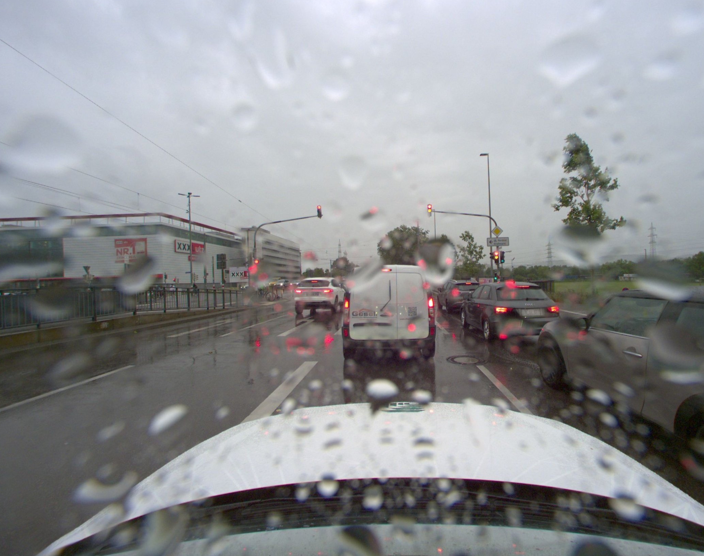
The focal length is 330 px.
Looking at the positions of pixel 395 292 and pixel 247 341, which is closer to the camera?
pixel 395 292

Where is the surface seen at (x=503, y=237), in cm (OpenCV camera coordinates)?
(1067, -279, 2183)

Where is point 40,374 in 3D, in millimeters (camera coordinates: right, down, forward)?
(-7163, 2239, 8701)

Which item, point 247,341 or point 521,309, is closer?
point 521,309

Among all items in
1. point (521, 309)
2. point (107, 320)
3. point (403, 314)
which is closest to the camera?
point (403, 314)

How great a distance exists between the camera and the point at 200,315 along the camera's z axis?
47.4 feet

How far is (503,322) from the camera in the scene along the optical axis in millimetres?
6906

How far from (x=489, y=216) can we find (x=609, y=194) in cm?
1288

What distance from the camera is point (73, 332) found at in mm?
9543

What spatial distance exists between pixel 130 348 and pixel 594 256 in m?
19.7

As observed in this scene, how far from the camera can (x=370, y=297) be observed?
5904 mm

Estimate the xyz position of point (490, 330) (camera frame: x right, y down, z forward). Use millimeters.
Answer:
(3121, 1154, 7004)

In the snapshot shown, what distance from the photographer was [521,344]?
678 cm

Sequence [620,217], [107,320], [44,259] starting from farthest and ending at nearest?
[44,259], [620,217], [107,320]

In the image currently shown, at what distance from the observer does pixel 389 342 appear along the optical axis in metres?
5.73

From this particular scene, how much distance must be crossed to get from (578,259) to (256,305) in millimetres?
20618

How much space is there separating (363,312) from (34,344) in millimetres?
7862

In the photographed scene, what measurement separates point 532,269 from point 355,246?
1944 cm

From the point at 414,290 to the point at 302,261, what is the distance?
376 inches

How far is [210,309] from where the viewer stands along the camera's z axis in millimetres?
16225

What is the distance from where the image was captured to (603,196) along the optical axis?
51.3ft

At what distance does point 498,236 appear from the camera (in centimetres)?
2193
